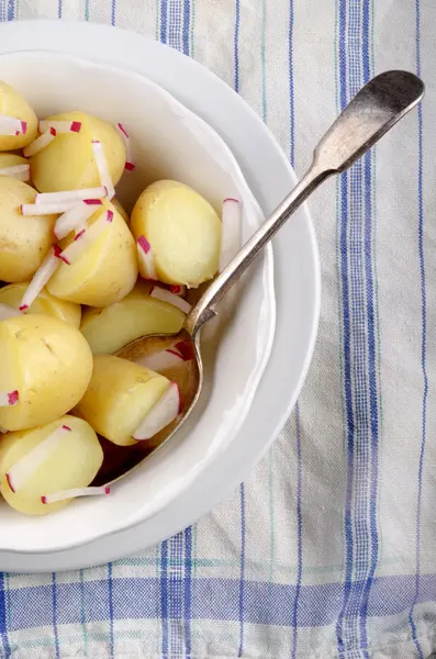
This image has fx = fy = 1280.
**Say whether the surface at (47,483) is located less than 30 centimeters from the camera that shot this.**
No

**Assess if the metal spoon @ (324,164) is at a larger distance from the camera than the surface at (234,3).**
No

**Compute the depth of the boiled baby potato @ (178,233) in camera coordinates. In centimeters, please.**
About 51.7 centimeters

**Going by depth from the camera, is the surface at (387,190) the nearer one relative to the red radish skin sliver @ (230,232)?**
No

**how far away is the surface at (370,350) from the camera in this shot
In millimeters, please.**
About 629 millimeters

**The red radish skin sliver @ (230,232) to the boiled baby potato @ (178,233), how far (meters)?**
About 0.022 meters

